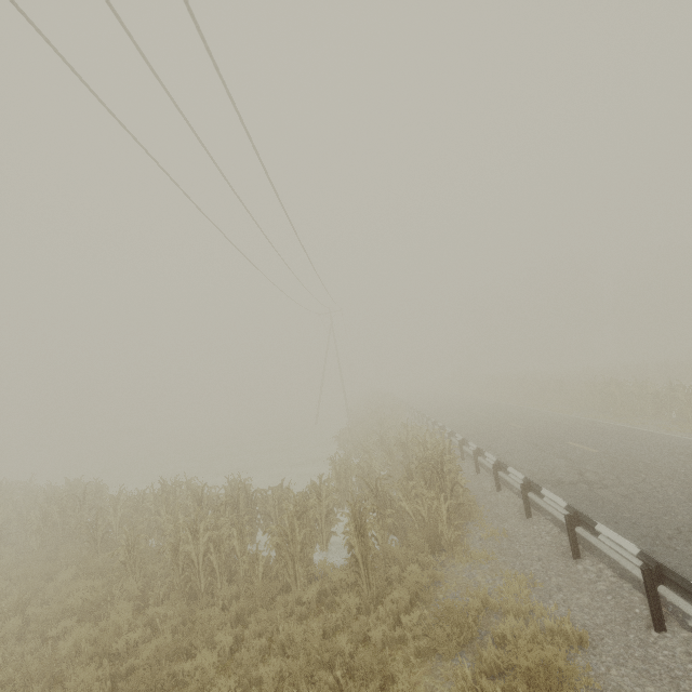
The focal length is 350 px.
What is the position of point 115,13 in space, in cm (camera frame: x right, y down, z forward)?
(-410, -591, 615)

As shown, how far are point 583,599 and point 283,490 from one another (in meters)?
8.68

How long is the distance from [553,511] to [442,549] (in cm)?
308

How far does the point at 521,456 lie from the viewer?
13.4 m

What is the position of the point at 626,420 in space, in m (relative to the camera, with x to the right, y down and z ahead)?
(14.12, 3.73, 17.41)

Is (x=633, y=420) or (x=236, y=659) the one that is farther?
(x=633, y=420)

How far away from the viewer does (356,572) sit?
700cm

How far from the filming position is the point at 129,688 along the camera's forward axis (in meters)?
5.29

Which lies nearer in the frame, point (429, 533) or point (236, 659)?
point (236, 659)

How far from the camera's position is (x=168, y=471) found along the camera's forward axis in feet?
88.2

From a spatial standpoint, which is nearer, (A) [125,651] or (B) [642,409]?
(A) [125,651]

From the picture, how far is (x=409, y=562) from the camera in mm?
7488

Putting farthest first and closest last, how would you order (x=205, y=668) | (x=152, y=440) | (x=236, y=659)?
(x=152, y=440) → (x=236, y=659) → (x=205, y=668)

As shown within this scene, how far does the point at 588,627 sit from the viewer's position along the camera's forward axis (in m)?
5.25

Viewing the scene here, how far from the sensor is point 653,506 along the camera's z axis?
8.02m

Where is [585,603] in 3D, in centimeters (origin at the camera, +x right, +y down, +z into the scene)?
(397, 427, 573)

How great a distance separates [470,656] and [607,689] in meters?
1.65

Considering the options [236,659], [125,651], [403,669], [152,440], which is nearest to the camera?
[403,669]

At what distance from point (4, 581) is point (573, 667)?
14.2 metres

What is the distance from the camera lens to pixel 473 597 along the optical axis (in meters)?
6.33

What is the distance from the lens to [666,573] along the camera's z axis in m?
4.96
